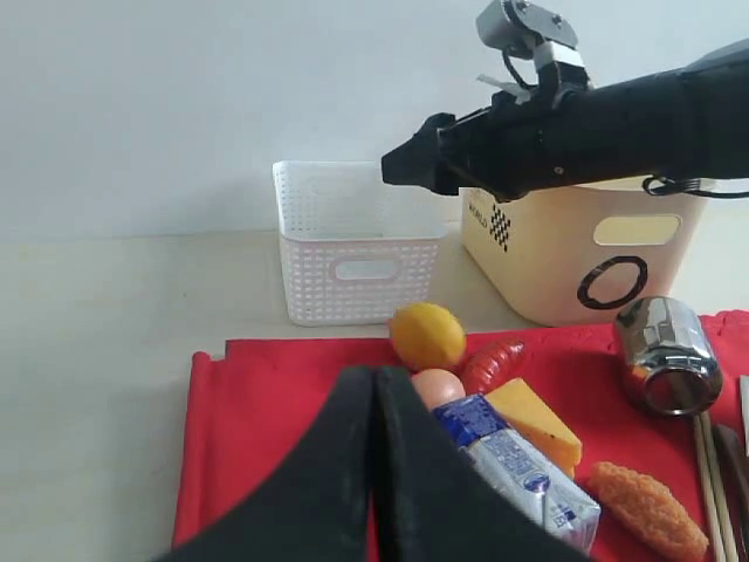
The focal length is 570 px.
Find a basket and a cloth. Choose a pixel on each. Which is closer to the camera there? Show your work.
Basket: pixel (376, 260), depth ≈ 48.9 cm
Cloth: pixel (255, 398), depth ≈ 41.1 cm
Comparison: 41.1 < 48.9
Answer: cloth
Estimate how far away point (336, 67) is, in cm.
62.8
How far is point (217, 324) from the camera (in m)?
0.510
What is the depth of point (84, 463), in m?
0.366
